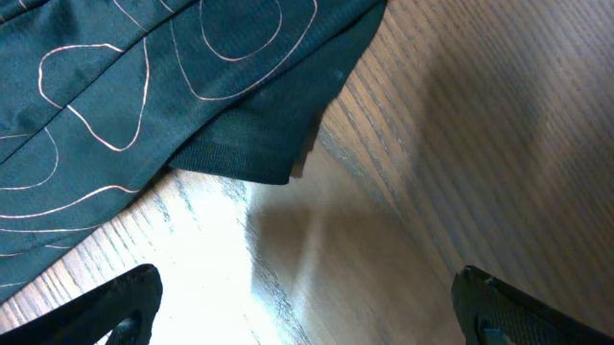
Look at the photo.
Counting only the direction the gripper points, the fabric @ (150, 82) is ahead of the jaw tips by 57 millimetres.
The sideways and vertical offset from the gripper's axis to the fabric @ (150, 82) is 63 millimetres to the left and 50 millimetres up.
